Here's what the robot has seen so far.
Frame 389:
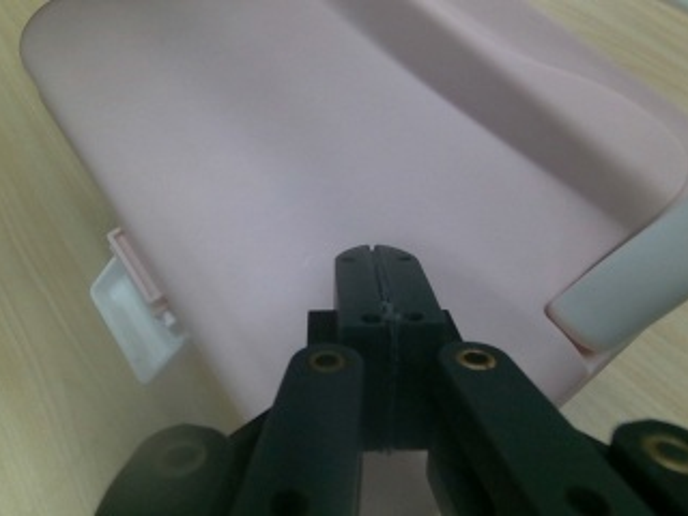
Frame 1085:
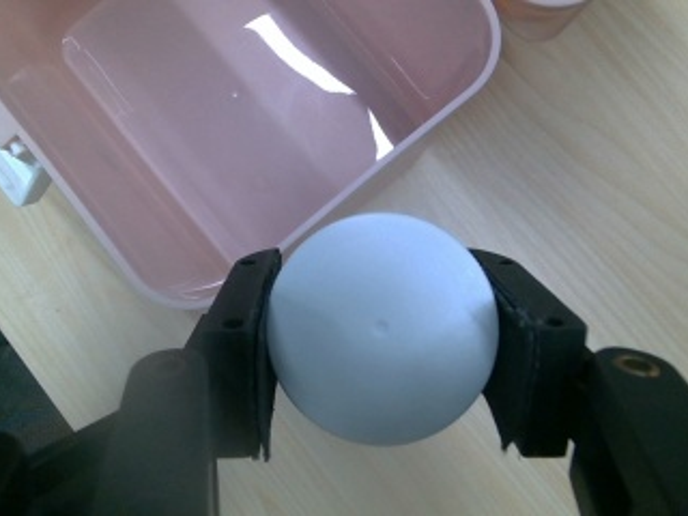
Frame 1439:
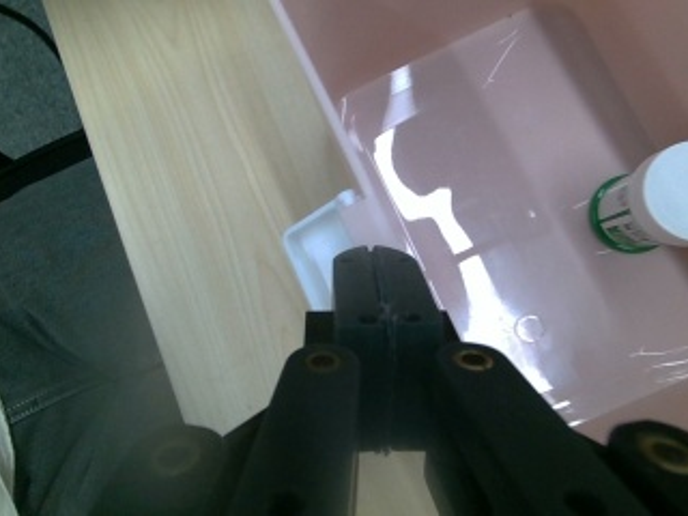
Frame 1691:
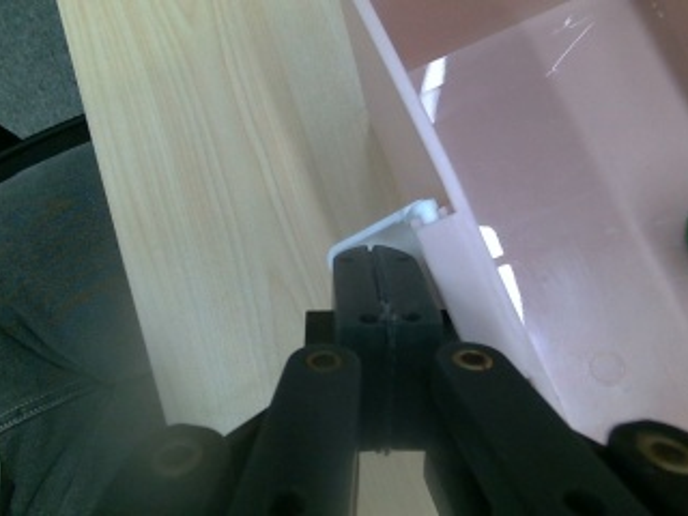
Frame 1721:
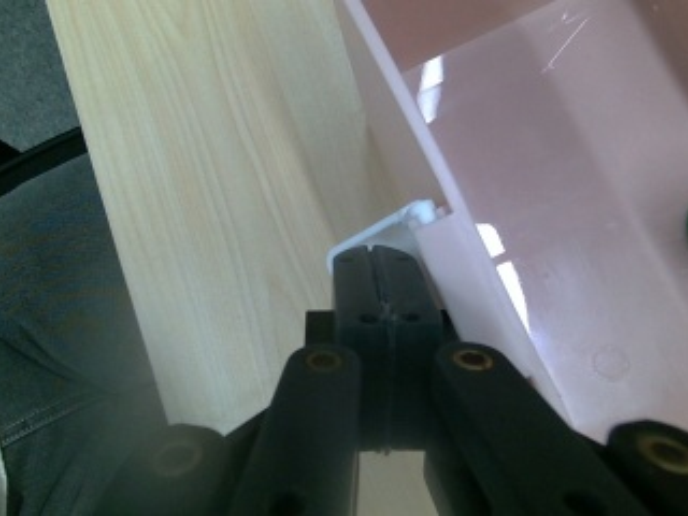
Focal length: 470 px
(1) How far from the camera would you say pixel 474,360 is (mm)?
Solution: Pixel 474,360 has a depth from the camera of 76mm.
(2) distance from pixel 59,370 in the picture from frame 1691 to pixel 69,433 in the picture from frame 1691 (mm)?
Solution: Going straight from pixel 59,370 in the picture from frame 1691 to pixel 69,433 in the picture from frame 1691 covers 43mm.
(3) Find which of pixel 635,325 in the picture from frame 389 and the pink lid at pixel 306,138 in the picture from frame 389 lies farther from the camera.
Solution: For pixel 635,325 in the picture from frame 389 versus the pink lid at pixel 306,138 in the picture from frame 389, the deeper object is the pink lid at pixel 306,138 in the picture from frame 389.
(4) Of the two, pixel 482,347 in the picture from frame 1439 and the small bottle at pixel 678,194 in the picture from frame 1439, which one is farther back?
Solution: Of the two, pixel 482,347 in the picture from frame 1439 and the small bottle at pixel 678,194 in the picture from frame 1439, the farther is the small bottle at pixel 678,194 in the picture from frame 1439.
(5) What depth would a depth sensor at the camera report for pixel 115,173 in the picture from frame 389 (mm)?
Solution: In camera coordinates, pixel 115,173 in the picture from frame 389 has a depth of 133mm.
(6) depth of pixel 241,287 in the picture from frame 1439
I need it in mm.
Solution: The range from the camera to pixel 241,287 in the picture from frame 1439 is 256mm.
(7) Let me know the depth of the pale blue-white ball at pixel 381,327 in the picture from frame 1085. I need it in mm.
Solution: Relative to the camera, the pale blue-white ball at pixel 381,327 in the picture from frame 1085 sits at a depth of 81mm.
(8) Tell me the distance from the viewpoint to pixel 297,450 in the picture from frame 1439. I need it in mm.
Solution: Looking through the camera, pixel 297,450 in the picture from frame 1439 is about 55mm away.
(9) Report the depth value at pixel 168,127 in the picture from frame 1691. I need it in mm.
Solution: Pixel 168,127 in the picture from frame 1691 is at a depth of 232mm.
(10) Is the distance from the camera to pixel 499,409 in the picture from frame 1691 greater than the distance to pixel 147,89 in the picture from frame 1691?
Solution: no
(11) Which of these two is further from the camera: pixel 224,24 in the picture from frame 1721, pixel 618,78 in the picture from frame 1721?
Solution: Of the pair pixel 224,24 in the picture from frame 1721 and pixel 618,78 in the picture from frame 1721, the one farther out is pixel 224,24 in the picture from frame 1721.
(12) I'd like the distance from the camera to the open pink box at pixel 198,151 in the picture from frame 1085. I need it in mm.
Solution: The z-distance from the camera to the open pink box at pixel 198,151 in the picture from frame 1085 is 287mm.
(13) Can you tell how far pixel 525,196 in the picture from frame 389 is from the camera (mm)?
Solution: Pixel 525,196 in the picture from frame 389 is at a depth of 107mm.
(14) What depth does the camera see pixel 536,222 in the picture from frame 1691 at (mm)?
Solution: From where the picture was taken, pixel 536,222 in the picture from frame 1691 is about 203mm away.
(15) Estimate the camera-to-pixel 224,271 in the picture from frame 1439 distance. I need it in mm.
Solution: The range from the camera to pixel 224,271 in the picture from frame 1439 is 257mm.
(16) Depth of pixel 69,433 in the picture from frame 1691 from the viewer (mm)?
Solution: In camera coordinates, pixel 69,433 in the picture from frame 1691 has a depth of 309mm.
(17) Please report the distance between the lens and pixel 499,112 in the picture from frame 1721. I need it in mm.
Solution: Pixel 499,112 in the picture from frame 1721 sits 208mm from the camera.
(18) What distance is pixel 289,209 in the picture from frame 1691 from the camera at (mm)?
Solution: From the lens, pixel 289,209 in the picture from frame 1691 is about 221mm away.
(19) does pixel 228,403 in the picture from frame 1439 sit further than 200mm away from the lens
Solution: yes
